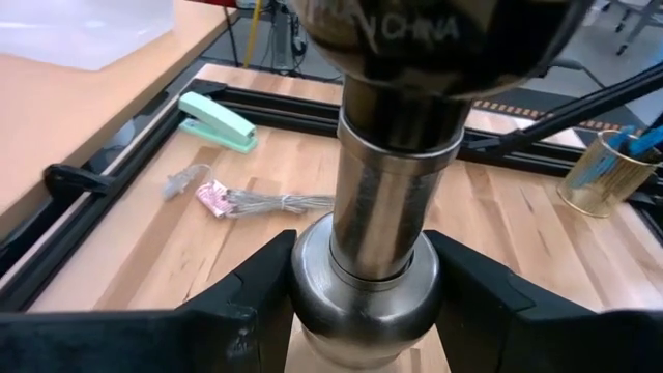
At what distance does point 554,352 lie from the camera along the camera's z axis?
0.052 m

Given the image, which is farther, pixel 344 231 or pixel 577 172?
pixel 577 172

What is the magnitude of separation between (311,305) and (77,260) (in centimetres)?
30.8

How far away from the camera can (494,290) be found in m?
0.068

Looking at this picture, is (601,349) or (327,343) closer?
(601,349)

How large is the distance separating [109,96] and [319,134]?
26.9 centimetres

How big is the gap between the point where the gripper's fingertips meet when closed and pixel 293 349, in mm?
193

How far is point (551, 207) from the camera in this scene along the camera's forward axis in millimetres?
448

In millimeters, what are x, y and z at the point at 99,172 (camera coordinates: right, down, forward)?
(-252, -19, 358)

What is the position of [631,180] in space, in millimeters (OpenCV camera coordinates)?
(366, -12, 409)

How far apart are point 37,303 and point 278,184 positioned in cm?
23.7

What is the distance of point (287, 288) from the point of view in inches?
3.22

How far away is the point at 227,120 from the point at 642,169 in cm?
50.8

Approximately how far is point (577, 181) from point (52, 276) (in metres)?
0.590

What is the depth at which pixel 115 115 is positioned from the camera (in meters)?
0.389

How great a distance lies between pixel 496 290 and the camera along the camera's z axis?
68mm

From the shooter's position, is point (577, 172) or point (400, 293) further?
point (577, 172)

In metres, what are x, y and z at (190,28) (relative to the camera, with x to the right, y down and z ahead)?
(-0.261, -0.293, 0.603)

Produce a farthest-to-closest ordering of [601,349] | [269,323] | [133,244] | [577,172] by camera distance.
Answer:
1. [577,172]
2. [133,244]
3. [269,323]
4. [601,349]

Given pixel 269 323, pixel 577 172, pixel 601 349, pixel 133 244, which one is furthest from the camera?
pixel 577 172

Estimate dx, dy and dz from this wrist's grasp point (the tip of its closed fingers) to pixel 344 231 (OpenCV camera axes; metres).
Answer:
(-0.008, -0.010, -0.035)

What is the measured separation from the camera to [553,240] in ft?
1.323

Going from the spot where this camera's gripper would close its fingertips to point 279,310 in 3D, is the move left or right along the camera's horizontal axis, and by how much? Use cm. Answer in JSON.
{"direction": "left", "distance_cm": 2.2}

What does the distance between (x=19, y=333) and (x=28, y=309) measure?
31.2cm

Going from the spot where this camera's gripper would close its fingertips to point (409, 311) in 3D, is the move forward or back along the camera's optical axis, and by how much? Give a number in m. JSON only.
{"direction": "back", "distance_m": 0.031}

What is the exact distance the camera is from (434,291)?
0.084 m

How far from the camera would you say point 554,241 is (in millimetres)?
402
